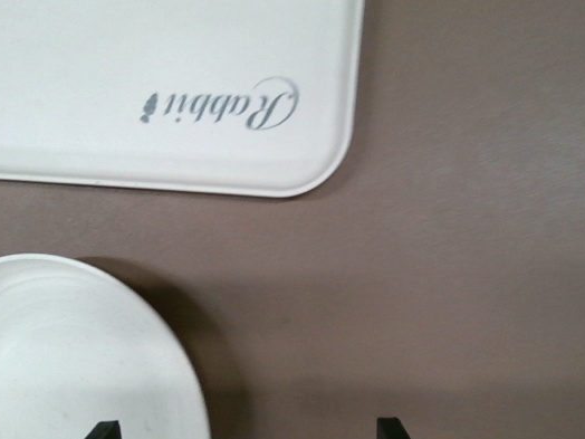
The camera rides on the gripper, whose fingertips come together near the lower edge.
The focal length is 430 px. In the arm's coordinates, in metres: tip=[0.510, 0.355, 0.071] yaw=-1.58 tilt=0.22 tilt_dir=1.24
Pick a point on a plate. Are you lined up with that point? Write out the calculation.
Plate: at (31, 358)
Where the gripper would land: (284, 373)
Offset right in the image ≈ -0.153 m
Offset up in the image ≈ 0.005 m
Image right, in the arm's axes = (cos(yaw), sin(yaw)) = (cos(-1.58), sin(-1.58)) = (-0.009, -1.000)
Image up, in the arm's axes = (-sin(yaw), cos(yaw)) = (1.000, -0.009)
Move = offset right · image right + offset up · image up = -0.153 · (-0.009, -1.000) + 0.005 · (1.000, -0.009) = (0.006, 0.153) m
New position = tip + move = (0.510, 0.355) + (0.006, 0.153) = (0.516, 0.508) m
Distance to move = √(0.006² + 0.153²) = 0.153 m
Lined up (within 0.02 m)? 0.153 ≥ 0.02, so no
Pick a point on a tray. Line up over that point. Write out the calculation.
Tray: at (86, 89)
Where the gripper would land: (284, 373)
Offset right in the image ≈ -0.110 m
Offset up in the image ≈ 0.158 m
Image right, in the arm's axes = (cos(yaw), sin(yaw)) = (cos(-1.58), sin(-1.58)) = (-0.009, -1.000)
Image up, in the arm's axes = (-sin(yaw), cos(yaw)) = (1.000, -0.009)
Move = offset right · image right + offset up · image up = -0.110 · (-0.009, -1.000) + 0.158 · (1.000, -0.009) = (0.159, 0.109) m
New position = tip + move = (0.510, 0.355) + (0.159, 0.109) = (0.669, 0.464) m
Distance to move = √(0.159² + 0.109²) = 0.193 m
Already lined up (within 0.02 m)? 0.193 ≥ 0.02, so no
